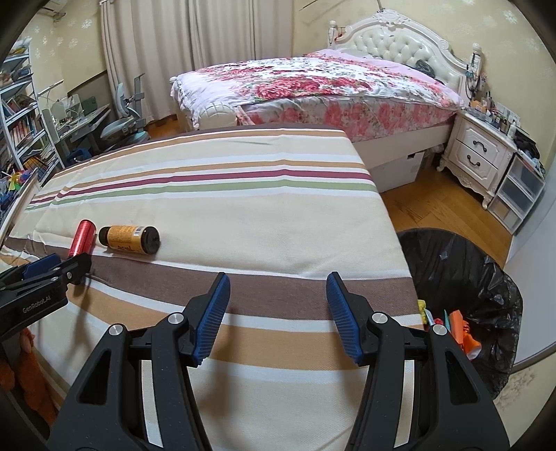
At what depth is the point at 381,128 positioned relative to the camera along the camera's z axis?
767 mm

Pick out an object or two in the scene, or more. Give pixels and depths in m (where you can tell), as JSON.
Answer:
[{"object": "yellow bottle", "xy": [130, 239], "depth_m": 0.146}, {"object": "red bottle", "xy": [82, 238]}, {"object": "white nightstand", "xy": [479, 152]}, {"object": "black bag", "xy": [462, 277]}, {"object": "floral cover", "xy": [330, 90], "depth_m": 0.583}]

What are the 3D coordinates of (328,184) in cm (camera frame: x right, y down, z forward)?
(5.0, -3.9, 20.9)

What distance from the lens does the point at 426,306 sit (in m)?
0.249

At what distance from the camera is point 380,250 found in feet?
0.498

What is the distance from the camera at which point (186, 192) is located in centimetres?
21.5

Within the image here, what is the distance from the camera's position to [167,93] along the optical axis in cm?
204.8

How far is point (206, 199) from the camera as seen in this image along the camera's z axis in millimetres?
204

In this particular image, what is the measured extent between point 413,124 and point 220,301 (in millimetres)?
1181

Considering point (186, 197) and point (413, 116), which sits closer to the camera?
point (186, 197)

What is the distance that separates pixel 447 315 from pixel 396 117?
2.818ft

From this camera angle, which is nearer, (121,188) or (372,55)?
(121,188)

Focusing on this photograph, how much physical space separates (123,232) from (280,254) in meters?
0.136

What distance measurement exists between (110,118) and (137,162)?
260.5cm

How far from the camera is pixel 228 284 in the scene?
117mm

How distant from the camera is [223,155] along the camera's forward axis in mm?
263

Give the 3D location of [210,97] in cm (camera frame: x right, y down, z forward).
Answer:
(-18.5, -34.2, 48.6)

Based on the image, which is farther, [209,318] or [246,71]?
[246,71]
